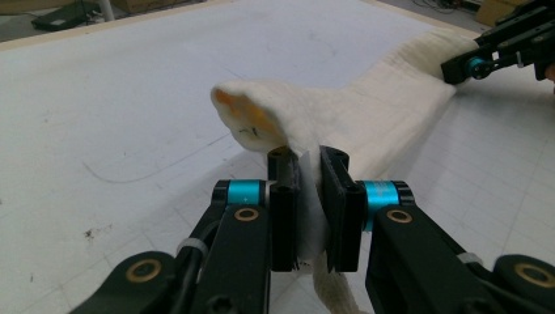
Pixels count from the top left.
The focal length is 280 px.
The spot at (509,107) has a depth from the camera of two hundred seventy-eight millimetres.
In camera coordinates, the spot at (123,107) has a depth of two hundred twenty-four millimetres.
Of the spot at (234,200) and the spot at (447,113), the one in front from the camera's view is the spot at (234,200).
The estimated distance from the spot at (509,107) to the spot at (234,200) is three hundred seventeen millimetres.
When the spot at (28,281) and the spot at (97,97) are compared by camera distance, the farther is the spot at (97,97).
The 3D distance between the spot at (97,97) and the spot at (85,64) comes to sixty-one millimetres.
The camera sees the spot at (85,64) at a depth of two hundred sixty-four millimetres.
